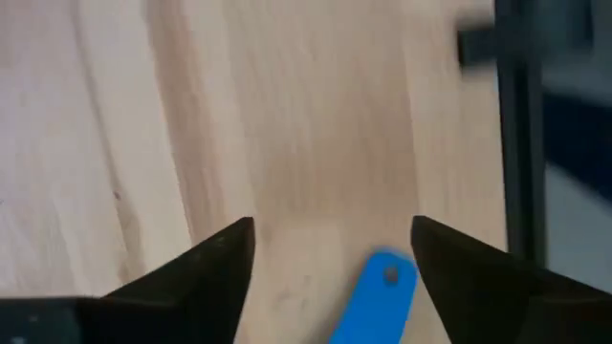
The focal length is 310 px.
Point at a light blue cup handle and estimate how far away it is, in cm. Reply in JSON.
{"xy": [379, 292], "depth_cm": 18.8}
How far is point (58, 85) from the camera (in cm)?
19.6
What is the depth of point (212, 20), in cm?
17.8
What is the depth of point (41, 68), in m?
0.20
